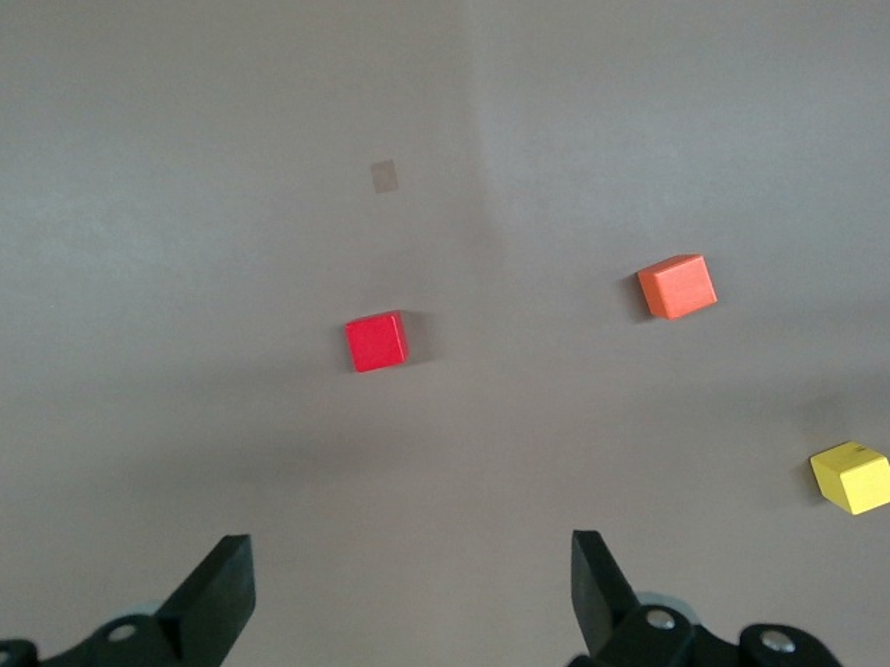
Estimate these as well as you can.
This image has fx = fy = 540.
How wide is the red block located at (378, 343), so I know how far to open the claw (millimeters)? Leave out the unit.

54

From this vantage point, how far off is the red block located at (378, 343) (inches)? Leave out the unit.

20.2

